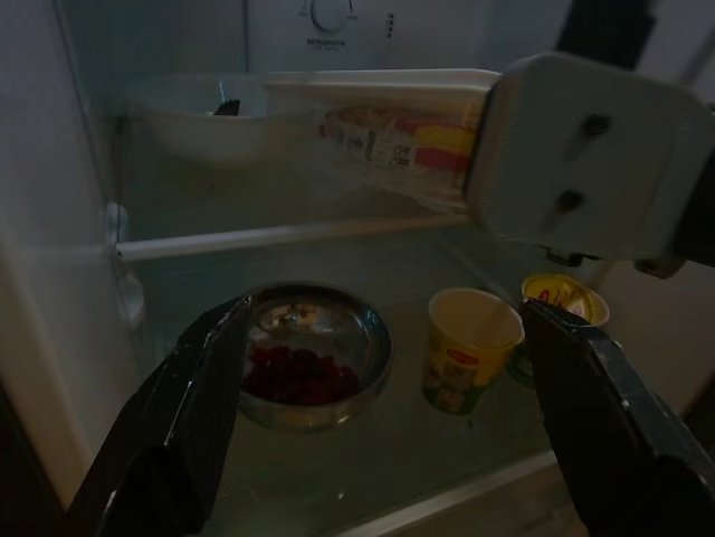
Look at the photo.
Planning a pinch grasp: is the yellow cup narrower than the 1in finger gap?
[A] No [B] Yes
[A]

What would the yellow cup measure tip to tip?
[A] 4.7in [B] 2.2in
[A]

